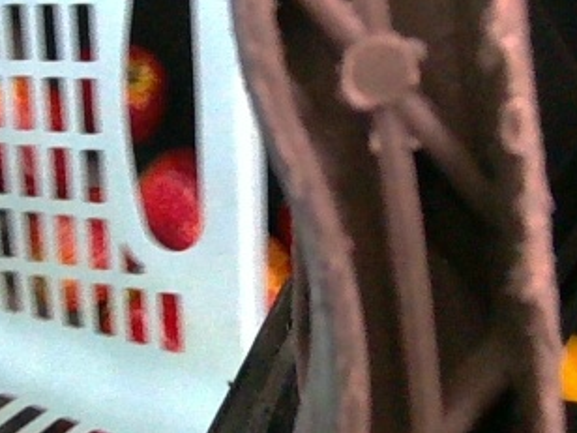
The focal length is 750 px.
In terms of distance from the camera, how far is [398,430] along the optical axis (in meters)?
0.07

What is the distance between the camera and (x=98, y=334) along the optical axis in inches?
12.04

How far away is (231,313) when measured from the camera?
10.48 inches

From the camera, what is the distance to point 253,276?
0.26m

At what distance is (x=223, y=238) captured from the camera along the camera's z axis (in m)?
0.26

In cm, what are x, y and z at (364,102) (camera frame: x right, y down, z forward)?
(0.7, -1.1, 7.0)

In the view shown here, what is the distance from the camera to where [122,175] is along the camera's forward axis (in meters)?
0.28

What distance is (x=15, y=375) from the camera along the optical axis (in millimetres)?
306

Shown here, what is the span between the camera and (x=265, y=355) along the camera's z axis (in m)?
0.08

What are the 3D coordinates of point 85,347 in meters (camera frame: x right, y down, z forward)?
(-0.082, 0.052, 0.306)

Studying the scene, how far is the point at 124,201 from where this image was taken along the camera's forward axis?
0.938 ft

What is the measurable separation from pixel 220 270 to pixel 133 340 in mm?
64

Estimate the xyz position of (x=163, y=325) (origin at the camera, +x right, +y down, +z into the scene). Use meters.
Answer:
(-0.049, 0.042, 0.296)
